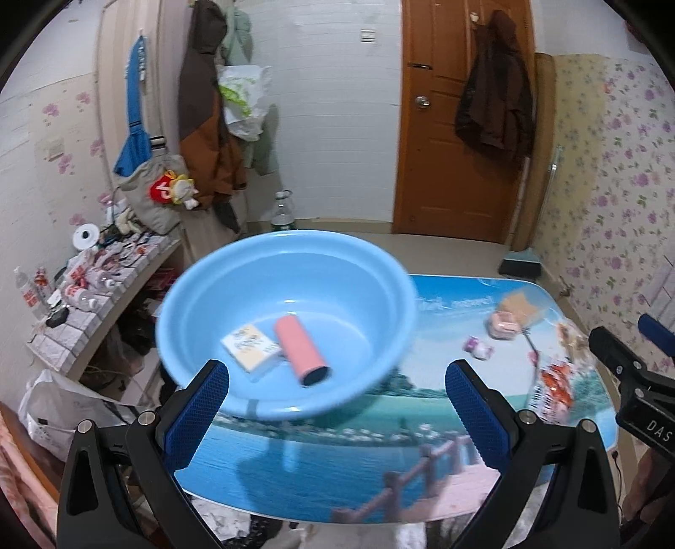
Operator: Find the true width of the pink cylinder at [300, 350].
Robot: 34 millimetres
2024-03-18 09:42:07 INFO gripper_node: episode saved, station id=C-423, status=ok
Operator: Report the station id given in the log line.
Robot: The station id is C-423.
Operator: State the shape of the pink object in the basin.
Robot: Roughly cylindrical
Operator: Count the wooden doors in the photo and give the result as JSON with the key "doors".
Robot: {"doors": 1}
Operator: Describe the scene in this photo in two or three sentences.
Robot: A black gripper with blue pads reaches over a table covered with a seaside picture, where a large basin holds a couple of small items and more clutter lies to the right. Behind the table are a closed wooden door and coats hanging up, with a cluttered shelf on the left. The right wall is covered in floral wallpaper.
